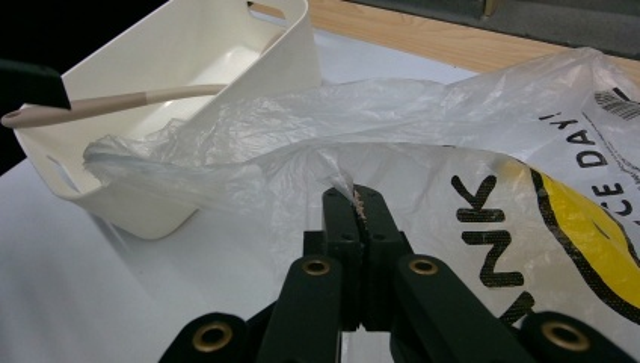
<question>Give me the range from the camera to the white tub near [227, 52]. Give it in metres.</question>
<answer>0.466 metres</answer>
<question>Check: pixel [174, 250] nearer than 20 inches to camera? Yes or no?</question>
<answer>Yes</answer>
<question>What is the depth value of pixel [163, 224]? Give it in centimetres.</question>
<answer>30.0 centimetres</answer>
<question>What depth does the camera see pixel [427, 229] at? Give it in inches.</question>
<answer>9.0 inches</answer>
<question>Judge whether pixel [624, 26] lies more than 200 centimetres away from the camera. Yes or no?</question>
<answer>No</answer>
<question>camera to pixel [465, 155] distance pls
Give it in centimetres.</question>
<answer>23.9 centimetres</answer>
